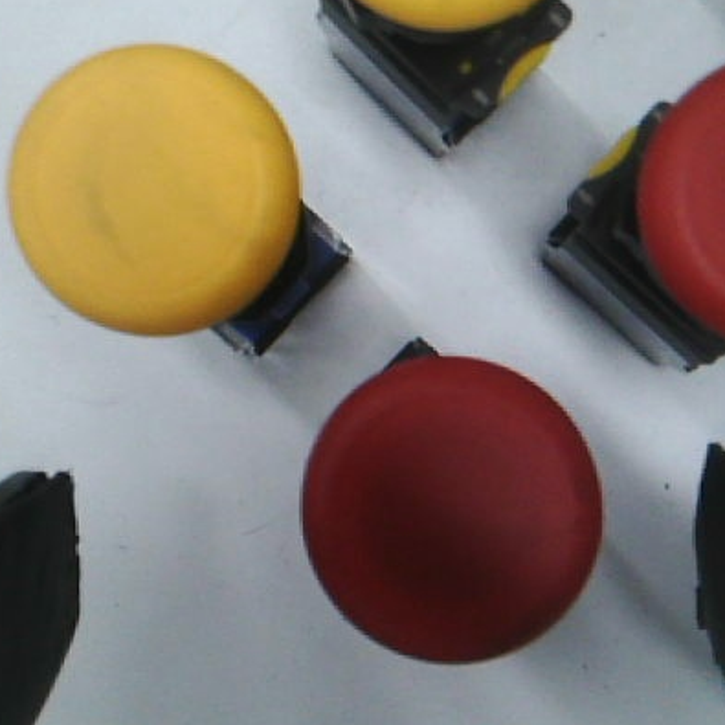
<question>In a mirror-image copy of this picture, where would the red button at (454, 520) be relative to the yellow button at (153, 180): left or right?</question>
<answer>left</answer>
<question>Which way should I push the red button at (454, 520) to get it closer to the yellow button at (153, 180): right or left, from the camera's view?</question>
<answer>left</answer>
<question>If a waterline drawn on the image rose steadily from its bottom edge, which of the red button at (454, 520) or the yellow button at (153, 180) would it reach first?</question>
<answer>the red button</answer>
